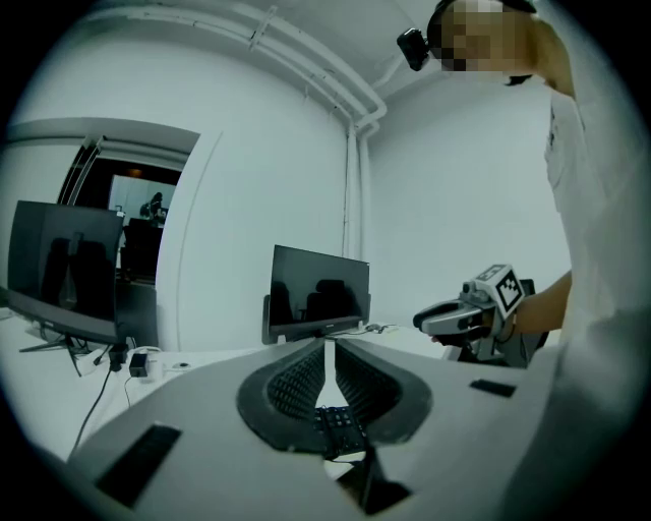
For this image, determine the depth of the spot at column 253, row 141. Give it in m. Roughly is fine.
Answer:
0.72
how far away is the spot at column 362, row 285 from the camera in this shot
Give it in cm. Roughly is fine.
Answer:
91
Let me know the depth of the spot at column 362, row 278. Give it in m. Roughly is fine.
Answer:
0.92
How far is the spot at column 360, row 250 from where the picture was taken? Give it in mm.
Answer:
1249
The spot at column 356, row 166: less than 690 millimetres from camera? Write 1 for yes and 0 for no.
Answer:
0
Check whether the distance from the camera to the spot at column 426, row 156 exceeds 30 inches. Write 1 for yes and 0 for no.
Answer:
1
